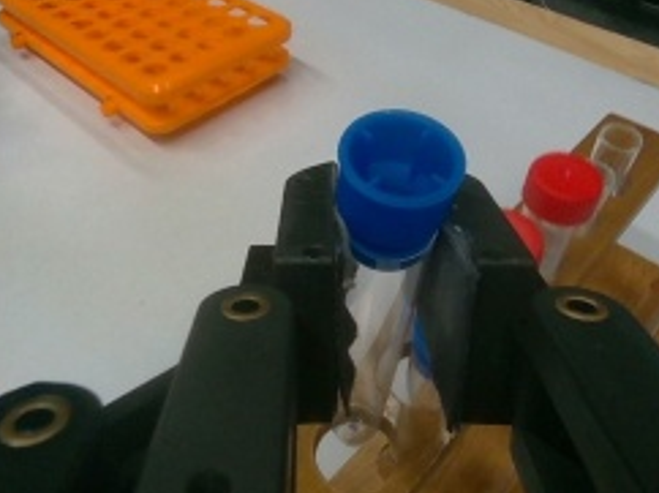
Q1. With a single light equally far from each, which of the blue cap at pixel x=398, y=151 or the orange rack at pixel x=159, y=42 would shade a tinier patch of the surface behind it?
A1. The blue cap

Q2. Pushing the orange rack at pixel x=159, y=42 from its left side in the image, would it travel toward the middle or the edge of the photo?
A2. The middle

